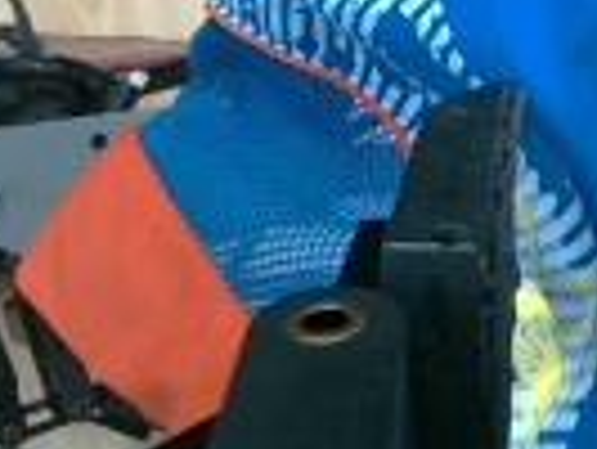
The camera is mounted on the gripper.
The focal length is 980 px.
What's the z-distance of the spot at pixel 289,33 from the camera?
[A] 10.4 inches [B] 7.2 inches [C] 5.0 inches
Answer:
[B] 7.2 inches
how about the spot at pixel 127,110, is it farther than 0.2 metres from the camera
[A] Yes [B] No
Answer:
[A] Yes
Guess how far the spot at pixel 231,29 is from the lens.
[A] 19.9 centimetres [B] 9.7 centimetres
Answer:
[A] 19.9 centimetres
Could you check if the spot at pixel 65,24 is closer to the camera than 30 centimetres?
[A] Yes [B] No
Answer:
[B] No
